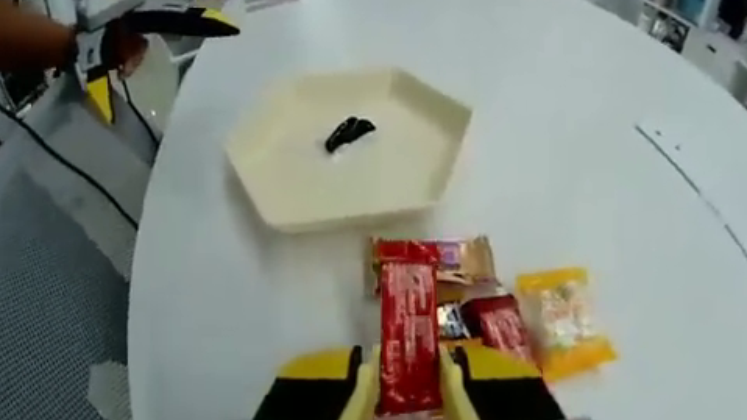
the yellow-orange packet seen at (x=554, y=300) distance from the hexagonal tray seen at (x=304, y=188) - 20 centimetres
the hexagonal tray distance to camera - 25 centimetres
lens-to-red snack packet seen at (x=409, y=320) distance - 14 centimetres
